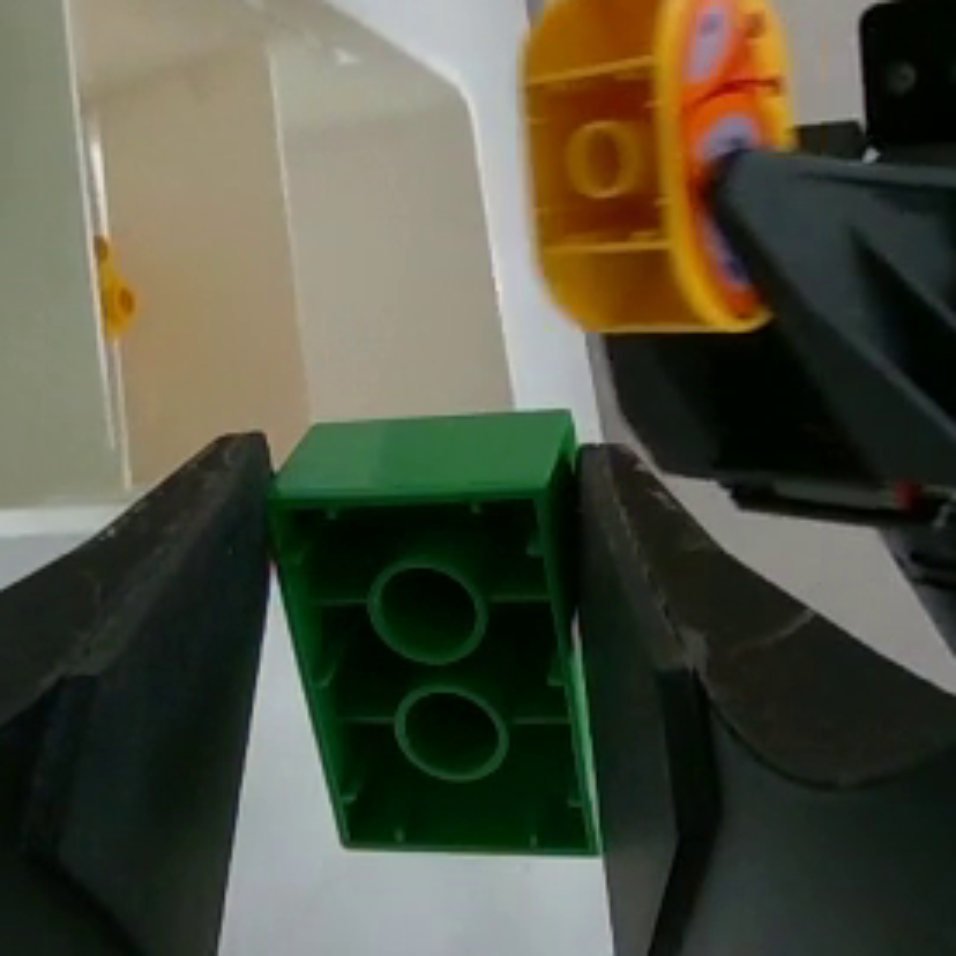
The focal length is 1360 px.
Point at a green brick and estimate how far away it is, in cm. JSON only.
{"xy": [424, 531], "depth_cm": 14.1}
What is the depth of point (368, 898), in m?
0.464
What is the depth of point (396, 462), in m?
0.141
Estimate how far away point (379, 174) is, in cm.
45.1
